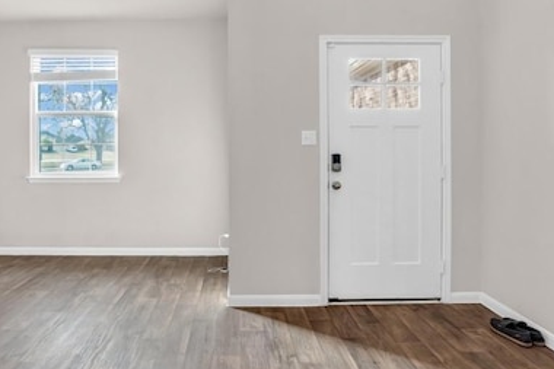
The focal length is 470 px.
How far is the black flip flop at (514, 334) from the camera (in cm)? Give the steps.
Edge pixels: (489, 320), (534, 343)
Real span ≈ 31.4 cm
Span in pixels = √((534 − 489)² + (343 − 320)²) = 51 px
Distance from the camera = focal length × real span ÷ span in pixels = 470 × 31.4 ÷ 51 = 289.4 cm
